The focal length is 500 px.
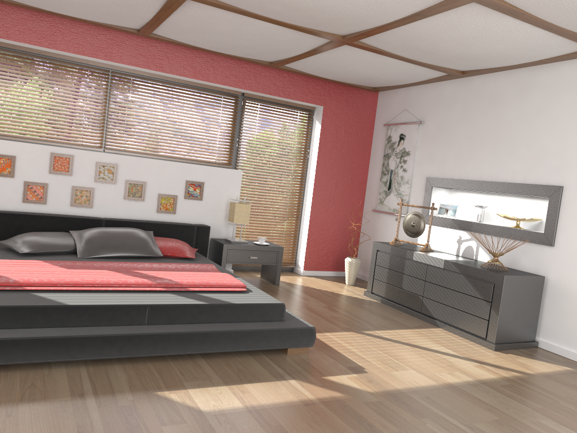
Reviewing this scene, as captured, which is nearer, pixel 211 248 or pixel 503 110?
pixel 503 110

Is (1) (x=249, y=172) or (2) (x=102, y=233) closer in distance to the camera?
(2) (x=102, y=233)

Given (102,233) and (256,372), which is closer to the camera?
(256,372)

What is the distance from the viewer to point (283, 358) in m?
3.21

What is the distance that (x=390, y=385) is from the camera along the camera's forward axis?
2.98 meters

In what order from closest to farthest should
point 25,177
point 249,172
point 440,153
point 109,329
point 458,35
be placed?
point 109,329, point 458,35, point 25,177, point 440,153, point 249,172

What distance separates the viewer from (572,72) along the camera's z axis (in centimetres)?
417

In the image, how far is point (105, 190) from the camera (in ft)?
16.3

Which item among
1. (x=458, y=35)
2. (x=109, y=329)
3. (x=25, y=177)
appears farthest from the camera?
(x=25, y=177)

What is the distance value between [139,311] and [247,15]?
2356 mm

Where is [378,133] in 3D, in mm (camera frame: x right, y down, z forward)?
(1153, -1066, 6409)

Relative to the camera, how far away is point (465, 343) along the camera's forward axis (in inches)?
160

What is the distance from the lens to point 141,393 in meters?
2.49

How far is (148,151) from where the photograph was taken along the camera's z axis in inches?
214

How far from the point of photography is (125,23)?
449cm

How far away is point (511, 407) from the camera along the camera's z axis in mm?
2865

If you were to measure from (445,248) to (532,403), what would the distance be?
2.42 metres

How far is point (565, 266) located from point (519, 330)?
0.65 metres

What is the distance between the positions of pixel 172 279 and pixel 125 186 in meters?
1.93

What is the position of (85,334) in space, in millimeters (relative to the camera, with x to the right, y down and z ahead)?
(-1095, 633, 2693)

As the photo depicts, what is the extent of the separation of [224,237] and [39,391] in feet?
10.9

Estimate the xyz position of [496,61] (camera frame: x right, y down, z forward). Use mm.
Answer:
(1739, -1296, 4173)

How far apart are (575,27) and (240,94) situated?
3485 millimetres
